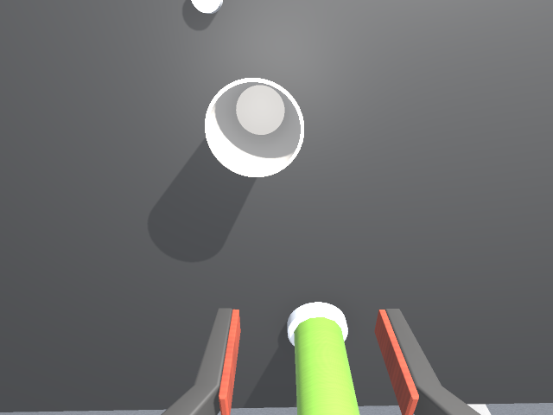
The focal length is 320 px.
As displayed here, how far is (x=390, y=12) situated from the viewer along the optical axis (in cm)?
30.4

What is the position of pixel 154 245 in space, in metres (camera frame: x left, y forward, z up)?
(0.164, 0.431, -0.050)

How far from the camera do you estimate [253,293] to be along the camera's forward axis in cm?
46.8

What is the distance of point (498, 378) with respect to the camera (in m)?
0.549

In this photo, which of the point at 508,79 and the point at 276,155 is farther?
the point at 508,79

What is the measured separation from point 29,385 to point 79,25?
61.1 cm

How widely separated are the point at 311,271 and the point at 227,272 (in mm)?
117

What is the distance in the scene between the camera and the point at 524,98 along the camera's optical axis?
0.339 meters

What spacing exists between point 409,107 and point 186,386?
1.857 ft

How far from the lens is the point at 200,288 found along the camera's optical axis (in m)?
0.465

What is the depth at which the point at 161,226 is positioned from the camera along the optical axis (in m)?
0.417

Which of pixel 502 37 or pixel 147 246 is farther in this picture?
pixel 147 246

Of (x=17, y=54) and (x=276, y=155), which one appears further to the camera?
(x=17, y=54)

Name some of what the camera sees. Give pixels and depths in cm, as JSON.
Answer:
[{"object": "cup", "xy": [254, 127], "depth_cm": 35.2}]

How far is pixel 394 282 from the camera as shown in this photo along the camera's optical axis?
1.493ft

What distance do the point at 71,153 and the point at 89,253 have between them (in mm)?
143

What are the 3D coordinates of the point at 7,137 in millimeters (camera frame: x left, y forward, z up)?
(306, 365, 79)

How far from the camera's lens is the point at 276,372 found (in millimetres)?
549
